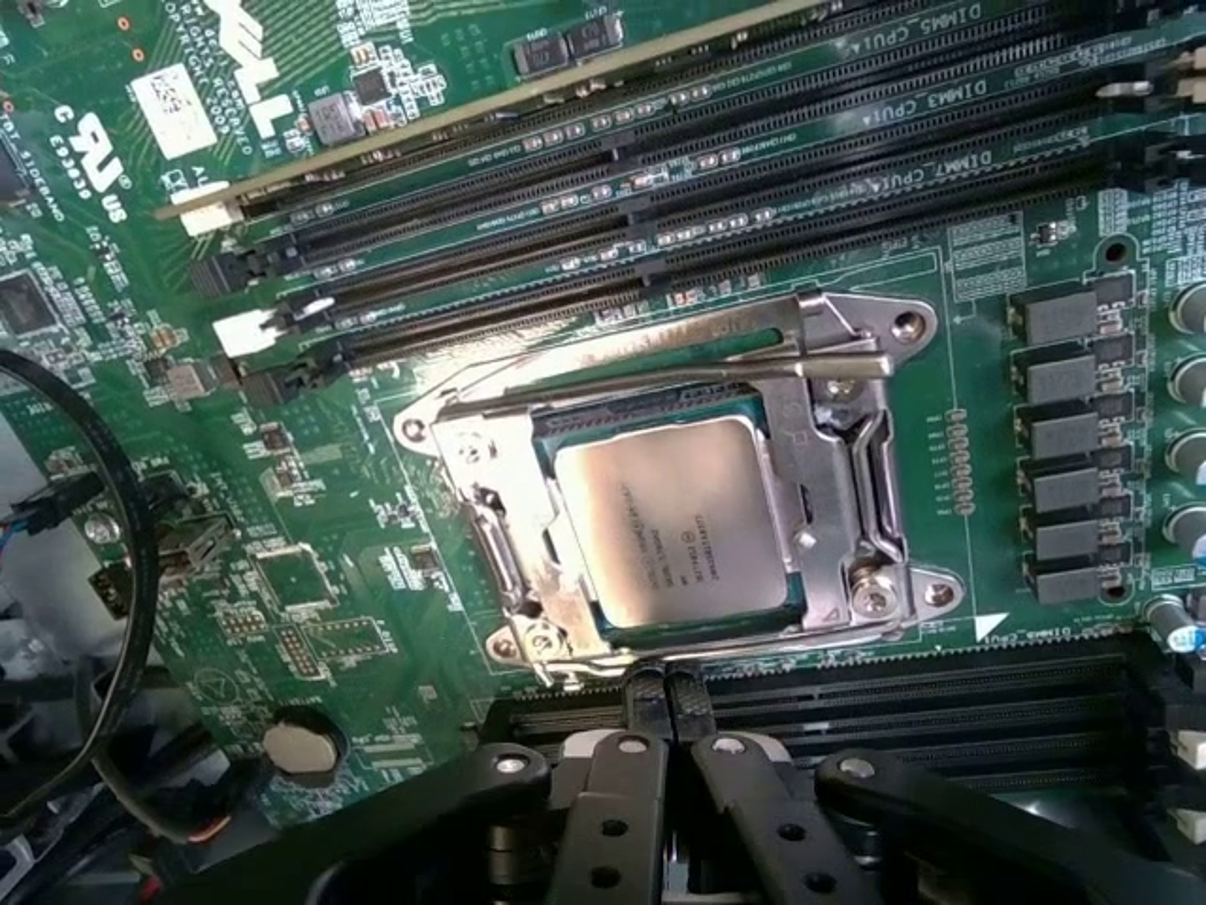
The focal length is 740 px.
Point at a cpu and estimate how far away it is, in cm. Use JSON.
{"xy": [668, 517], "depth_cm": 14.2}
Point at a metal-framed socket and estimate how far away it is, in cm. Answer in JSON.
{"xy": [856, 483], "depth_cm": 13.7}
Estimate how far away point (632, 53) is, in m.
0.108
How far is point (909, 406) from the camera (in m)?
0.133
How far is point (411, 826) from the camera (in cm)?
8.4
